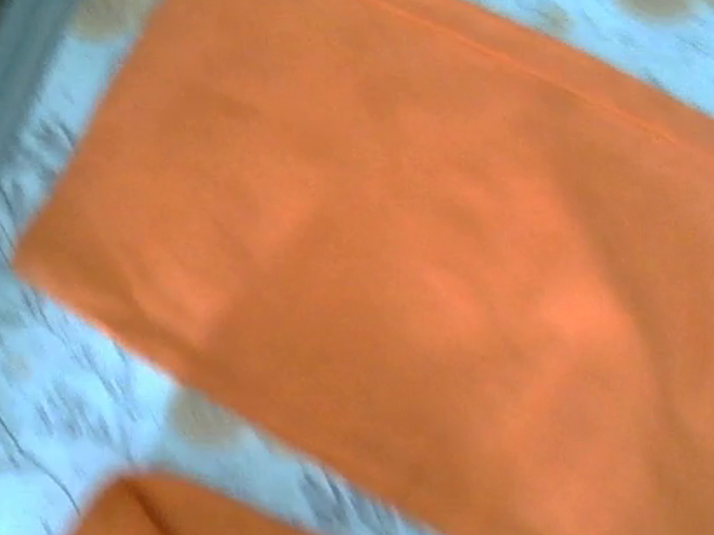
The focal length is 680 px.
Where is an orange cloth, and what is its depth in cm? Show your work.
Pixel: (487, 273)
Opposite edges: (375, 492), (621, 74)
Apparent size = sqrt((621 - 375)^2 + (492 - 74)^2) = 485 px
True size: about 23.5 cm
Depth = focal length * true size / apparent size = 680 * 23.5 / 485 = 32.9 cm
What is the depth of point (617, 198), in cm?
32.1
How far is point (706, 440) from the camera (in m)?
0.307
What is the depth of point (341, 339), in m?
0.322
